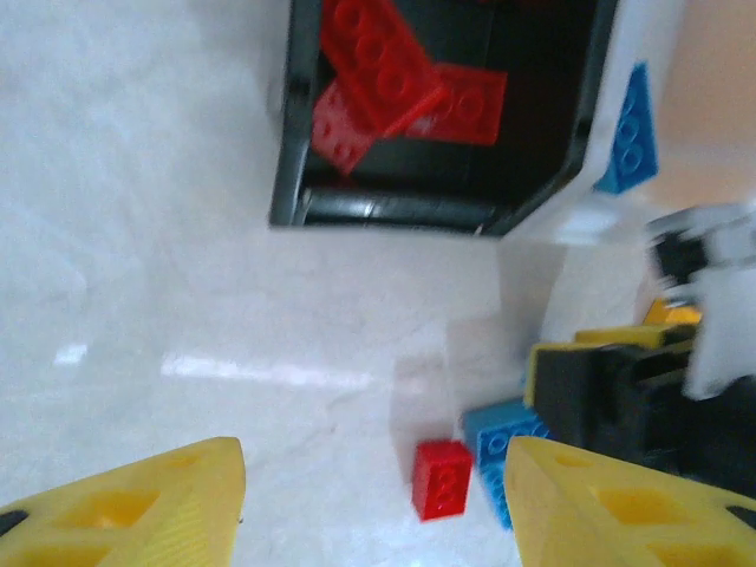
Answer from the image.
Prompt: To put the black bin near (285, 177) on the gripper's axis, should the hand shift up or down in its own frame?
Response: Up.

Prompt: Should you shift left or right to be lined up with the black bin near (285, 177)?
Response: Left.

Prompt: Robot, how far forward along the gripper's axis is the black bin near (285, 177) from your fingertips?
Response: About 104 mm.

